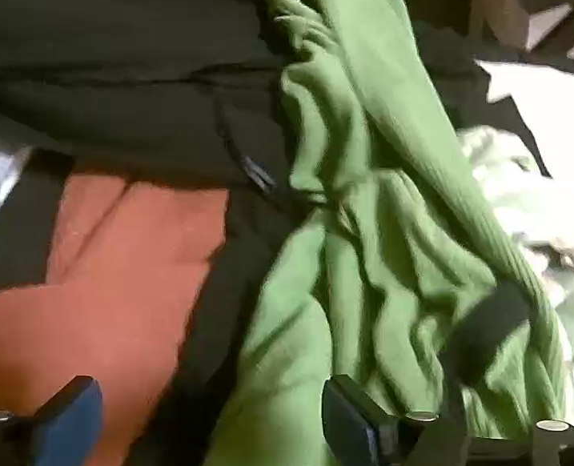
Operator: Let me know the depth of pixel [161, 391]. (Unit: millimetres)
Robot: 239 millimetres
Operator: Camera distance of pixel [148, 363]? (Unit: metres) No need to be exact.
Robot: 0.24 metres
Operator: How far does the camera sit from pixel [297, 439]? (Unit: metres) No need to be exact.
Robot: 0.19 metres
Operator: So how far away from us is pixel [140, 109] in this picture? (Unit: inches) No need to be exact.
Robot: 11 inches
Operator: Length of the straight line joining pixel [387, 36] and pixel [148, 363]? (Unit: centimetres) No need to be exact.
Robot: 21 centimetres
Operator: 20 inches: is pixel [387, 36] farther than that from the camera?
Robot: no
